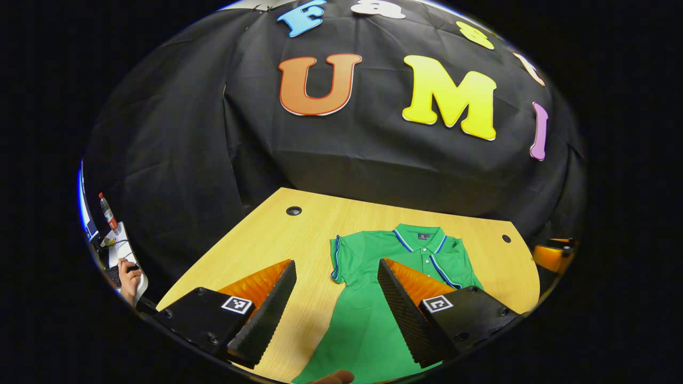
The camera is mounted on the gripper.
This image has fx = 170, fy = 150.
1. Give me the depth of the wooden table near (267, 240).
Depth: 400 millimeters.
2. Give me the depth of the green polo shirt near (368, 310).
Depth: 244 millimeters.
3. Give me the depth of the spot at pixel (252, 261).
Depth: 329 millimeters.
